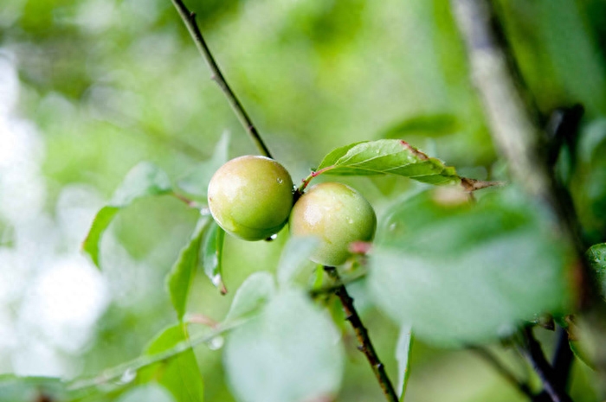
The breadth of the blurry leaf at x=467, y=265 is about 3.3 centimetres.
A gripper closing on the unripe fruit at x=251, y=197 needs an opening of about 3.2 centimetres.
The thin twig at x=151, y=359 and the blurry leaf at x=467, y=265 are 10.3 centimetres apart.
